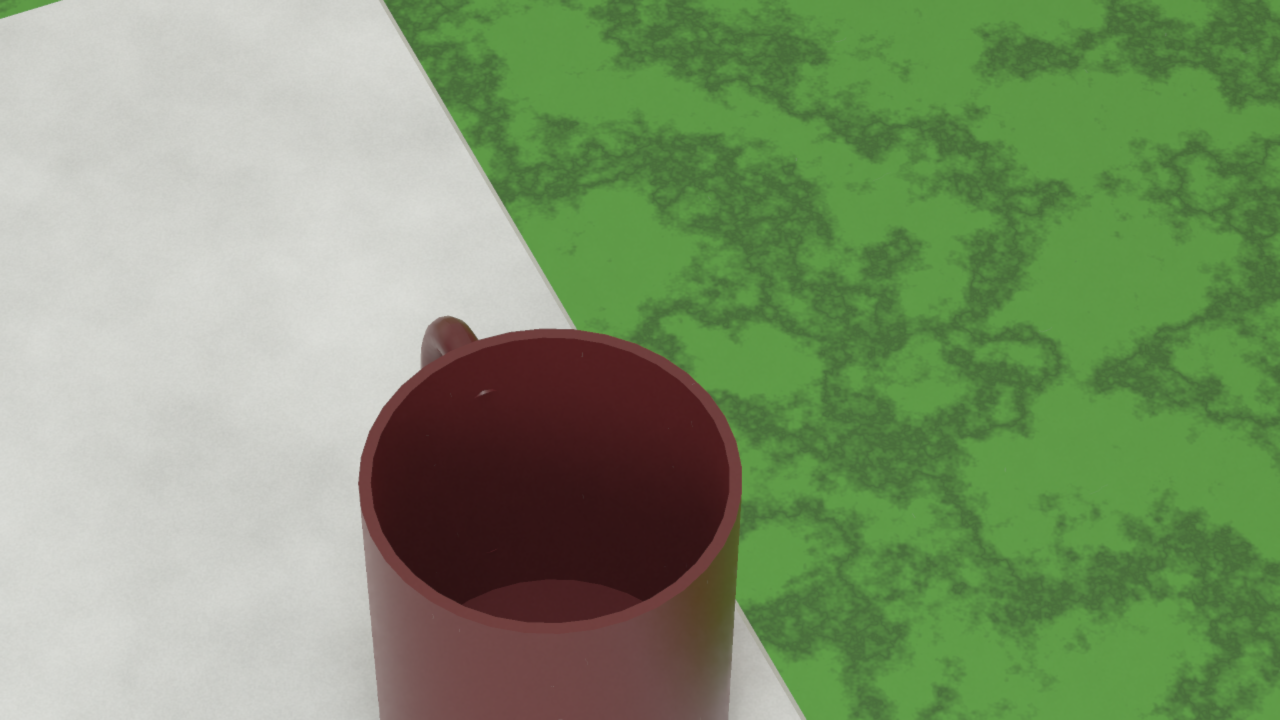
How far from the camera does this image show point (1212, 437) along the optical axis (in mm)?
1821

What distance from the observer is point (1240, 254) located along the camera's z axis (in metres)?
1.909

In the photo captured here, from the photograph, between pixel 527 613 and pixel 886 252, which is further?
pixel 886 252

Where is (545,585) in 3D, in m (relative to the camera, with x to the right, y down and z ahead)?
(-0.026, 0.061, 0.873)

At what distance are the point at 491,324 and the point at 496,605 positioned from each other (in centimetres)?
10.3

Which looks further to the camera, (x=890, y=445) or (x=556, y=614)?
(x=890, y=445)

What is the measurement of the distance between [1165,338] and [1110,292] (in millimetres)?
45

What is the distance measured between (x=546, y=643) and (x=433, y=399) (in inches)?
3.25

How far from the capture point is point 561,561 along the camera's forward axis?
86.8cm

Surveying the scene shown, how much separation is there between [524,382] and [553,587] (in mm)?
86

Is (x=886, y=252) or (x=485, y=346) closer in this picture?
(x=485, y=346)

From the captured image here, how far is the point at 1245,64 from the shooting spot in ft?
6.594

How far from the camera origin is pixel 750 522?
70.04 inches

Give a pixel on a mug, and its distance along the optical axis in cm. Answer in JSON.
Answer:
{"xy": [550, 533], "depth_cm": 85.8}

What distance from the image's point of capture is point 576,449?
0.829 metres

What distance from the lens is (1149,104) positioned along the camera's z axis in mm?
1987

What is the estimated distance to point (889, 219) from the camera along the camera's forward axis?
1923 millimetres

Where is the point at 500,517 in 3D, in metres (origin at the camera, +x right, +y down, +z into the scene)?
(-0.037, 0.042, 0.848)
